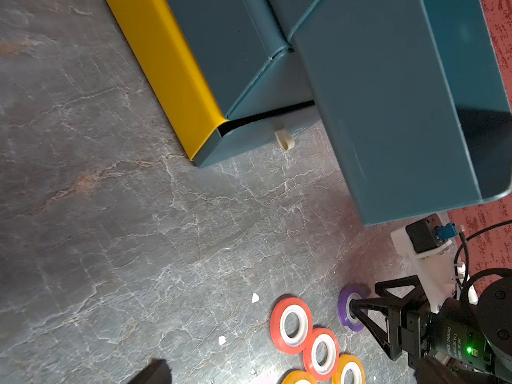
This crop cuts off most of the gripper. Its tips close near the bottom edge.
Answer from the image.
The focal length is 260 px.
the purple roll side-to-side offset from the gripper axis (inches):
right: 3
forward gripper travel left to the purple roll (inches):
9
